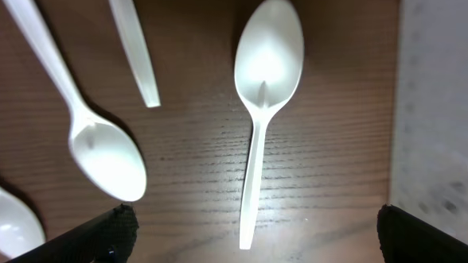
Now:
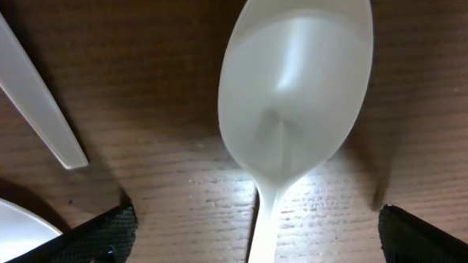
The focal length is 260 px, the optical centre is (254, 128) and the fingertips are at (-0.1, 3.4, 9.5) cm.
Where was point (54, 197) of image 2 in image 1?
[137, 127]
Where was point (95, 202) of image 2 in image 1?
[159, 130]
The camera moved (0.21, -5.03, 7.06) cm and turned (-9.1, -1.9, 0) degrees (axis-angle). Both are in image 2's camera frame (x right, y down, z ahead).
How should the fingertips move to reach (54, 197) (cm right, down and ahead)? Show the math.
Same point in image 1: (137, 127)
Lens distortion: small
Corrected for the turn = (137, 127) rotated by (9.1, 1.9, 0) degrees = (146, 86)
Disparity in y = 86 − 197 = -111 px
Pixels from centre = 86 − 128 = -42 px
Depth = (focal length × move down − pixels from centre × move ahead) / disparity = (260 × (-5.03) − (-42) × 7.06) / (-111) = (-1307.8 − (-296.52)) / (-111) = -1011.28 / (-111) = 9.1 cm
Right of the camera = (x − centre x) × depth / focal length = (54 − 254) × 9.1 / 260 = -7.0 cm
Down from the camera = (y − centre y) × depth / focal length = (197 − 128) × 9.1 / 260 = 2.4 cm
From the fingertips = (right, down, depth) − fingertips = (-7.0, 2.4, 9.1) − (-0.1, 3.4, 9.5) = (-6.9, -1.0, -0.4) cm
Between the fingers? no
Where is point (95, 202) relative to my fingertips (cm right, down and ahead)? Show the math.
Same point in image 1: (159, 130)
Lens distortion: small
Corrected for the turn = (159, 130) rotated by (9.1, 1.9, 0) degrees = (168, 89)
Disparity in y = 89 − 202 = -113 px
Pixels from centre = 89 − 128 = -39 px
Depth = (focal length × move down − pixels from centre × move ahead) / disparity = (260 × (-5.03) − (-39) × 7.06) / (-113) = (-1307.8 − (-275.34)) / (-113) = -1032.46 / (-113) = 9.1 cm
Right of the camera = (x − centre x) × depth / focal length = (95 − 254) × 9.1 / 260 = -5.6 cm
Down from the camera = (y − centre y) × depth / focal length = (202 − 128) × 9.1 / 260 = 2.6 cm
From the fingertips = (right, down, depth) − fingertips = (-5.6, 2.6, 9.1) − (-0.1, 3.4, 9.5) = (-5.5, -0.8, -0.4) cm
Between the fingers? no
